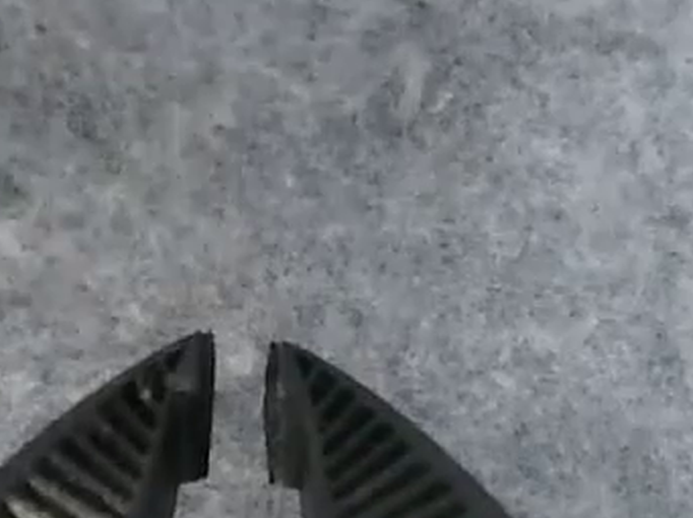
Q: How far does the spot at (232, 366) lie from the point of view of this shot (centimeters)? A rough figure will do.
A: 14
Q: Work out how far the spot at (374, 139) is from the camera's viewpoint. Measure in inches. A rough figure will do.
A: 6
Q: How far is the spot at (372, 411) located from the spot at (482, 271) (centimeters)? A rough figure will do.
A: 4
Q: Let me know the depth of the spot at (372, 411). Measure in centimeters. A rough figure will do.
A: 11
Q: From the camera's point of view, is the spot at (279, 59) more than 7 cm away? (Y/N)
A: Y.
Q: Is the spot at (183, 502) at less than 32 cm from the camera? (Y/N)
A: Y.
